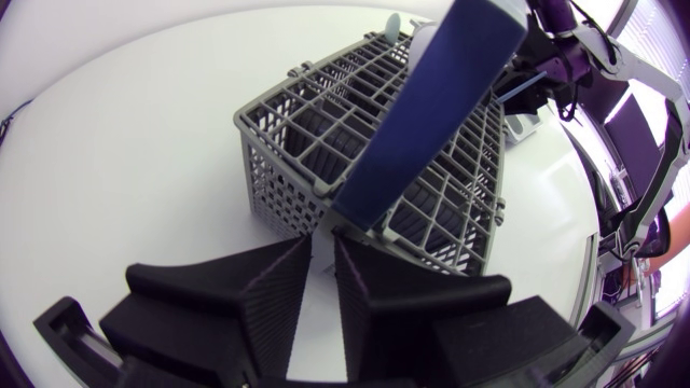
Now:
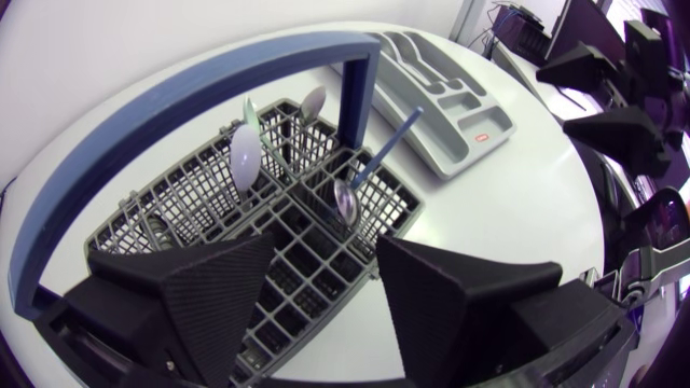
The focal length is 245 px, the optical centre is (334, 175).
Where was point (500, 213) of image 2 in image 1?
[540, 177]
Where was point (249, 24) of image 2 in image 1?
out of view
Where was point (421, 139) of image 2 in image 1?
hidden
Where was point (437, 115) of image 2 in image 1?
hidden
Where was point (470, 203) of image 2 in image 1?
[524, 165]
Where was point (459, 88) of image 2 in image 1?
hidden
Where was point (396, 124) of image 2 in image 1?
hidden
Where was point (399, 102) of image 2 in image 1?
hidden
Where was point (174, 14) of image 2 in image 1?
out of view
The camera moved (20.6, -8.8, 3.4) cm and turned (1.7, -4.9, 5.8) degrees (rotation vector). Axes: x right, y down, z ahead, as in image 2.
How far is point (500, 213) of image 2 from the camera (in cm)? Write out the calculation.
Same point in image 1: (540, 177)
Lens distortion: too large to triangulate
Estimated depth: about 30.7 cm
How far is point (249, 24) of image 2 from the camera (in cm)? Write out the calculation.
Same point in image 1: out of view, so can't triangulate
Estimated depth: about 49.3 cm
